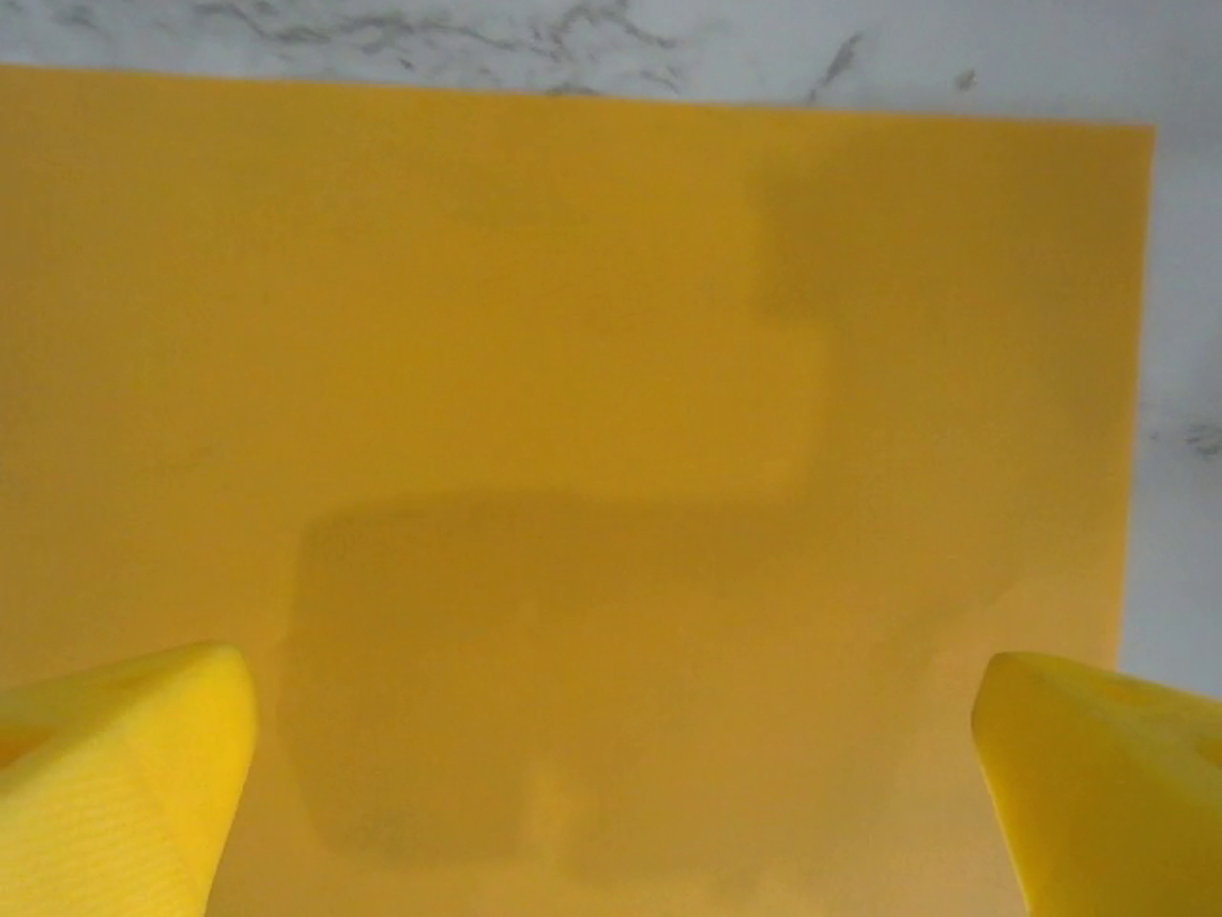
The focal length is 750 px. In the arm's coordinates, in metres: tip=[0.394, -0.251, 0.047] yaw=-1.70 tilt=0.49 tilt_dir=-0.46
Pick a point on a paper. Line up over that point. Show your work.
Paper: pixel (617, 463)
Spot straight below the gripper: (584, 618)
Offset right in the image ≈ 0.006 m
Offset up in the image ≈ 0.026 m
Image right, in the arm's axes = (cos(yaw), sin(yaw)) = (cos(-1.70), sin(-1.70)) = (-0.129, -0.992)
Image up, in the arm's axes = (-sin(yaw), cos(yaw)) = (0.992, -0.129)
Move = offset right · image right + offset up · image up = 0.006 · (-0.129, -0.992) + 0.026 · (0.992, -0.129) = (0.025, -0.009) m
New position = tip + move = (0.394, -0.251) + (0.025, -0.009) = (0.419, -0.260) m
Distance to move = √(0.025² + (-0.009)²) = 0.027 m
Lined up before moving (within 0.02 m)? 0.027 ≥ 0.02, so no
